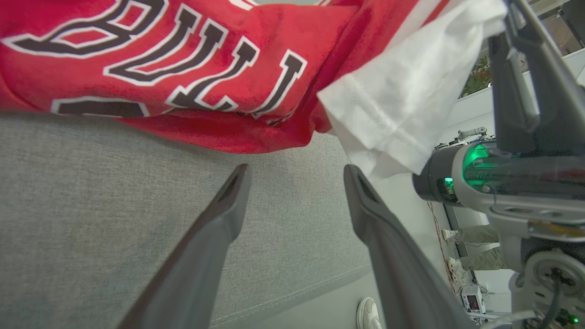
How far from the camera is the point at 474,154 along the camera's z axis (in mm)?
145

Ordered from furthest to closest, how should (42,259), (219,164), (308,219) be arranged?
(308,219)
(219,164)
(42,259)

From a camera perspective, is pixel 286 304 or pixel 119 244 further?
pixel 286 304

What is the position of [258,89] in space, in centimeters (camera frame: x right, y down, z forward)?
(-1.9, -4.2, 12.9)

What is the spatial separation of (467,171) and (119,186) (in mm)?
207

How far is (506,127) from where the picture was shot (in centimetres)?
12.4

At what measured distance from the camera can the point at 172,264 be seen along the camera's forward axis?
0.195 ft

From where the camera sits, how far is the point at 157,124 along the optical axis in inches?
5.21

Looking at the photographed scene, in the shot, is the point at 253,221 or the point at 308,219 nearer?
the point at 253,221

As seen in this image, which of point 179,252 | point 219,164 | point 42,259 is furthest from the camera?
point 219,164

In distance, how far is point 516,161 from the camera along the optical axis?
0.123 metres

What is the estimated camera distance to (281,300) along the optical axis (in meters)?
0.228

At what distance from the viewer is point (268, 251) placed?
0.211 meters

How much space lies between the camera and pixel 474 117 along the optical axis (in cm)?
323.7

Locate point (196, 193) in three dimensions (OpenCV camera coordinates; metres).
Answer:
(-0.066, 0.020, 0.160)

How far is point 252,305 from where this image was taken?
20.0 centimetres

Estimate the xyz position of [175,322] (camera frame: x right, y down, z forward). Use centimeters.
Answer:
(-2.6, 3.6, 5.1)

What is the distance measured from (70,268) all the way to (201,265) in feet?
0.327

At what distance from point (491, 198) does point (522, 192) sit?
15 millimetres

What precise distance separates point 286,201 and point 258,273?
70mm

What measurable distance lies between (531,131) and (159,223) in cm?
21.2

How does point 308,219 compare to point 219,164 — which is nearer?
point 219,164
